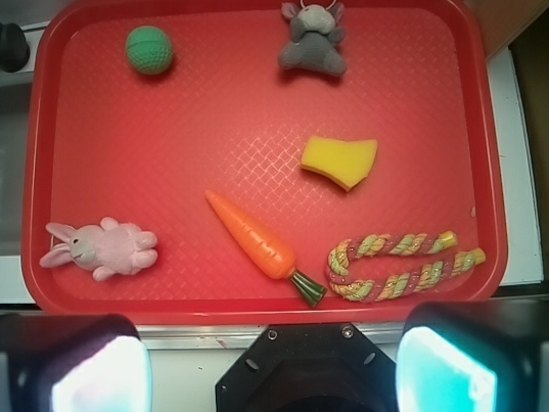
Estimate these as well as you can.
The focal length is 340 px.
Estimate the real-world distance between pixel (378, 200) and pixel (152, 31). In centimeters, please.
24.6 cm
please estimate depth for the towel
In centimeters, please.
no towel in this image
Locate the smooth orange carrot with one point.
(256, 236)
